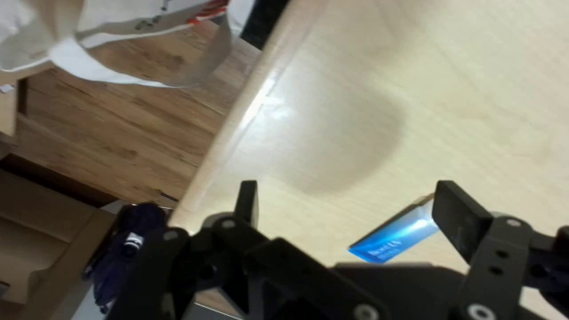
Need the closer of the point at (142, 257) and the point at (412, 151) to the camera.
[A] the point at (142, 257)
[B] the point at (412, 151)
A
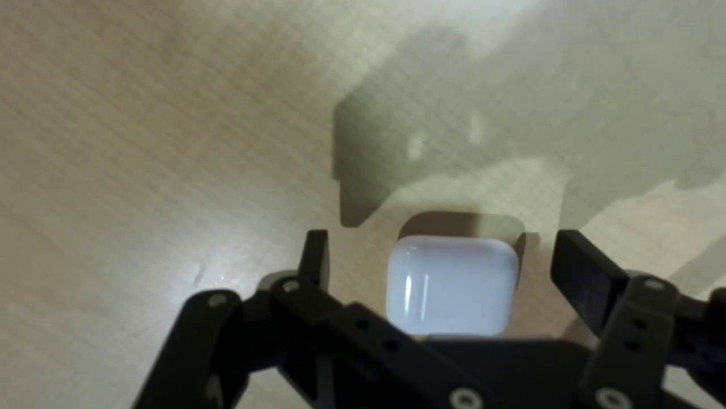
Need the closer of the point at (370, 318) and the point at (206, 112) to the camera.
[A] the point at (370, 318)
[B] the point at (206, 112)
A
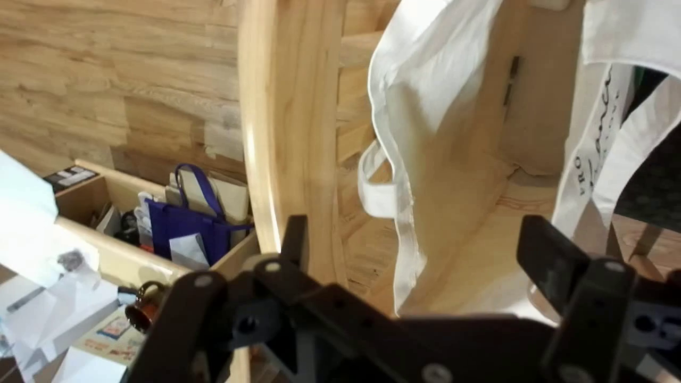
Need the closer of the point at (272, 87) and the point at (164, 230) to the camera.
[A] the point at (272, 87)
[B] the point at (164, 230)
A
